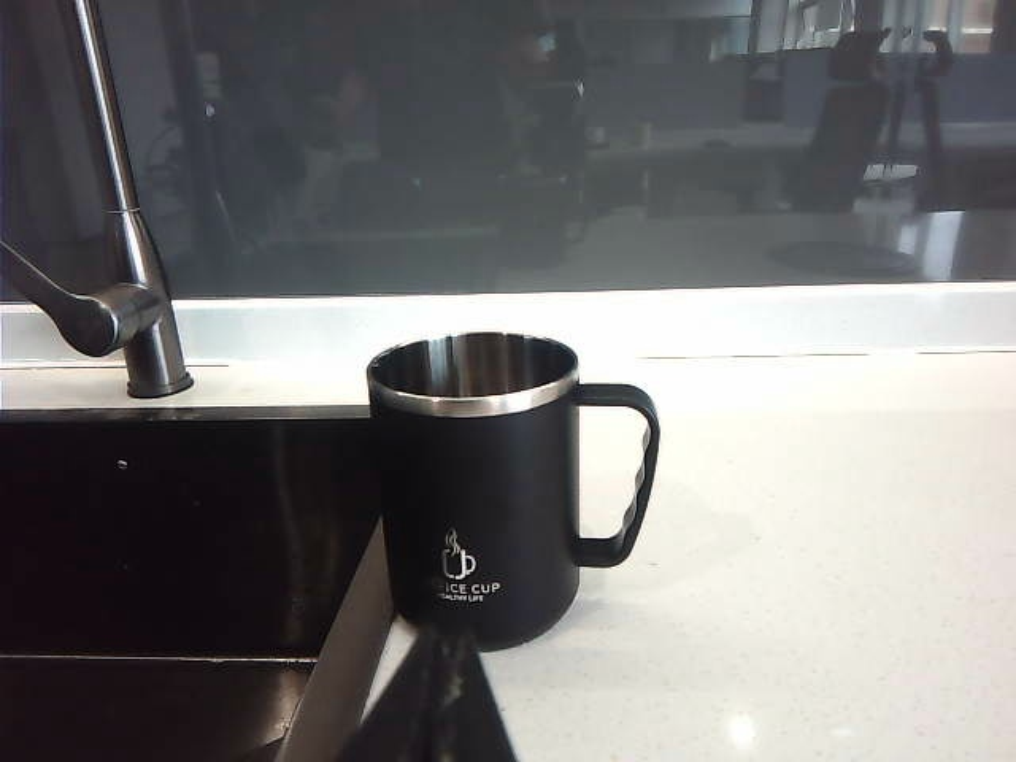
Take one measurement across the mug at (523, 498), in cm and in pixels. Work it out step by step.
Actual span ~ 12.6 cm
Edge pixels: (505, 334), (538, 634)
Span in pixels = sqrt((538 - 505)**2 + (634 - 334)**2) = 302 px
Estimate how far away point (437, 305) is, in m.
0.610
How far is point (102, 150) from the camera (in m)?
0.522
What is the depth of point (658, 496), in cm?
40.0
